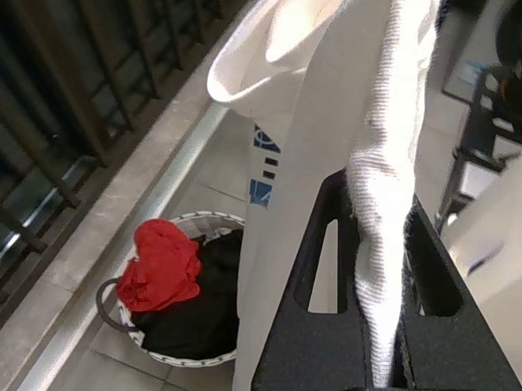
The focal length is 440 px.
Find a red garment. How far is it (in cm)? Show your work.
Location: (157, 284)
Endpoints: (150, 310), (178, 229)
Span in pixels = √((178 - 150)² + (310 - 229)²) = 86 px
Actual span ≈ 18.0 cm
Depth = focal length · actual span / span in pixels = 440 · 18.0 / 86 = 92.1 cm
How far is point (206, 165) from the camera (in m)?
1.44
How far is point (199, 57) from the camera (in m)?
1.29
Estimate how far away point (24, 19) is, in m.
0.73
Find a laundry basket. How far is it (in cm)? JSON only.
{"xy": [202, 223], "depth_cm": 104.4}
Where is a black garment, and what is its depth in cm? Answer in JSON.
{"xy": [190, 330], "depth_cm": 93.0}
